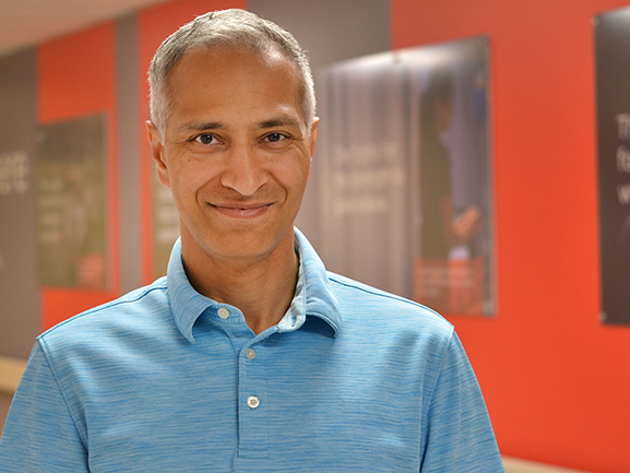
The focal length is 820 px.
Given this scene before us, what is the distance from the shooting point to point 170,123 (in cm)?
107

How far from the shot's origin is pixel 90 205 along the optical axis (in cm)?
513

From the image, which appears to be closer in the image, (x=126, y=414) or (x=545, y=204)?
(x=126, y=414)

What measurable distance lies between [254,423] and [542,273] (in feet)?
6.78

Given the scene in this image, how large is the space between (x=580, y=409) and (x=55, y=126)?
388 cm

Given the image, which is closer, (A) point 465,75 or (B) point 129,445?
(B) point 129,445

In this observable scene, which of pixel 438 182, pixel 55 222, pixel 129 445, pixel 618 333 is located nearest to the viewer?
pixel 129 445

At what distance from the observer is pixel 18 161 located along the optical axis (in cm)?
581

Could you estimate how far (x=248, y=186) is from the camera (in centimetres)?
103

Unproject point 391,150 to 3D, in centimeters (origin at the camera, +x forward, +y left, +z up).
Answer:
(333, -31, 35)

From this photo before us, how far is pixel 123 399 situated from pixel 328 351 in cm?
26

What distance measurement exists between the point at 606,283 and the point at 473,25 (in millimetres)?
1097

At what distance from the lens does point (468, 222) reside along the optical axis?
3058mm

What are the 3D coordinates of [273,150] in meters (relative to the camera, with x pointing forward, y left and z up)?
(1.05, 0.05, 0.11)

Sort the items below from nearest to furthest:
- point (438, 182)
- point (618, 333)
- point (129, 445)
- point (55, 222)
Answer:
point (129, 445), point (618, 333), point (438, 182), point (55, 222)

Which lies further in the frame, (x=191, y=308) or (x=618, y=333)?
(x=618, y=333)

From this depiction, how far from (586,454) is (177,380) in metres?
2.11

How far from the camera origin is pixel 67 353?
3.39 feet

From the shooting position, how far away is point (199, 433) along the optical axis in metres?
0.99

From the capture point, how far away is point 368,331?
1.09m

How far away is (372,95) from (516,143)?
2.40 feet

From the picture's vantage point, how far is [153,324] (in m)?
1.07

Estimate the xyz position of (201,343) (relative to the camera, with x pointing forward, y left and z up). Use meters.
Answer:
(1.04, 0.14, -0.13)
